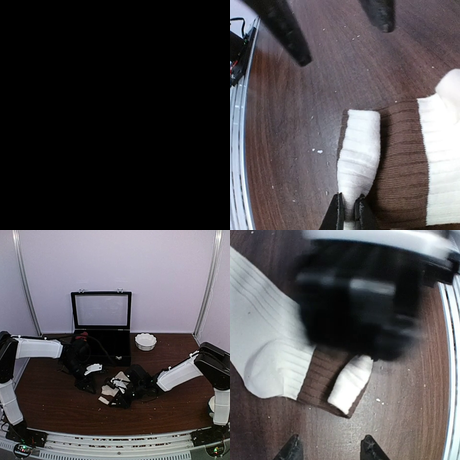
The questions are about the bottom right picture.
The end effector reaches the cream sock seen at 240,325 with its fingertips after moving 8.1 centimetres to the left, 5.5 centimetres up and 7.0 centimetres forward.
